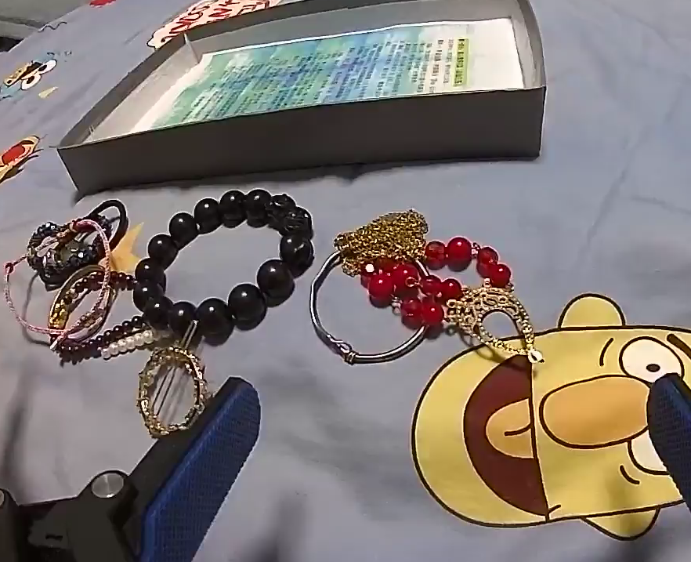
<question>How far away from the viewer does the spot at 245,288 sit, in cm? Leave out the unit.</question>
<answer>18.8</answer>
<question>The spot at 287,429 to the spot at 572,226, how far, in cm? Leave out the unit.</question>
<answer>13.2</answer>
<question>What's the distance from my viewpoint to the spot at 148,71, in cm? Leave out the unit.</question>
<answer>35.4</answer>
<question>What's the front-to-back distance from the spot at 572,226 to the spot at 356,226, relative to the camera, in cm? Leave out the unit.</question>
<answer>3.3</answer>
<question>please estimate depth for the spot at 279,428
In cm, please. Leave out the unit.</question>
<answer>16.8</answer>
<question>The spot at 287,429 or the spot at 569,31, farther from camera?</question>
<answer>spot at 569,31</answer>
<question>Distance from the spot at 279,428 to the spot at 245,288, in cm? Leave out the unit.</question>
<answer>5.5</answer>
<question>How far apart are the spot at 356,226 and the spot at 569,31 in real space, point to point, in cm? Leave out the unit.</question>
<answer>23.6</answer>
